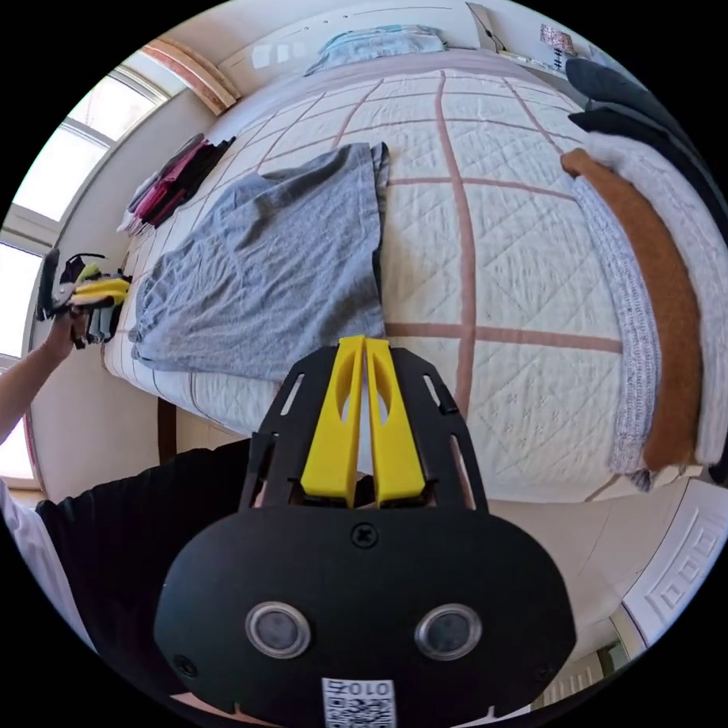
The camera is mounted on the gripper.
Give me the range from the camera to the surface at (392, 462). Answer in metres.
0.066 m.
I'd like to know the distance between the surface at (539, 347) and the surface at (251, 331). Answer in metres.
0.309 m.
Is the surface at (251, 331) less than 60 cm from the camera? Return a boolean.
True
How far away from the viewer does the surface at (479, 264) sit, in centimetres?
18.5 cm.
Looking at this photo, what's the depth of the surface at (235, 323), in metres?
0.261 m.
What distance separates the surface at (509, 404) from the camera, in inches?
6.5 in.
